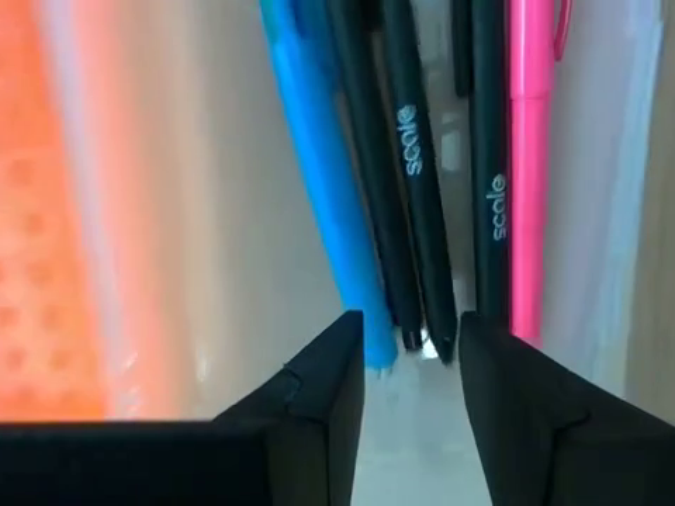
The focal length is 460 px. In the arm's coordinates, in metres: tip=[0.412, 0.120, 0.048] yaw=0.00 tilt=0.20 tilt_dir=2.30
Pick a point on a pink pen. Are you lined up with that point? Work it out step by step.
Pink pen: at (529, 167)
Where the gripper would land: (423, 302)
Offset right in the image: about 0.029 m
Offset up in the image: about 0.040 m
Image right, in the arm's axes = (cos(yaw), sin(yaw)) = (cos(0.00), sin(0.00)) = (1.000, 0.000)
Image up, in the arm's axes = (-sin(yaw), cos(yaw)) = (0.000, 1.000)
Move = offset right * image right + offset up * image up = 0.029 * (1.000, 0.000) + 0.040 * (0.000, 1.000) = (0.029, 0.040) m
Target = tip + move = (0.412, 0.120) + (0.029, 0.040) = (0.441, 0.160) m
Distance to move = sqrt(0.029^2 + 0.040^2) = 0.049 m
Lined up (within 0.02 m)? 0.049 >= 0.02, so no
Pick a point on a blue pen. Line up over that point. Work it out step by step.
Blue pen: at (325, 183)
Where the gripper would land: (423, 302)
Offset right in the image: about -0.027 m
Offset up in the image: about 0.035 m
Image right, in the arm's axes = (cos(yaw), sin(yaw)) = (cos(0.00), sin(0.00)) = (1.000, 0.000)
Image up, in the arm's axes = (-sin(yaw), cos(yaw)) = (0.000, 1.000)
Move = offset right * image right + offset up * image up = -0.027 * (1.000, 0.000) + 0.035 * (0.000, 1.000) = (-0.027, 0.035) m
Target = tip + move = (0.412, 0.120) + (-0.027, 0.035) = (0.385, 0.155) m
Distance to move = sqrt((-0.027)^2 + 0.035^2) = 0.044 m
Already lined up (within 0.02 m)? 0.044 >= 0.02, so no
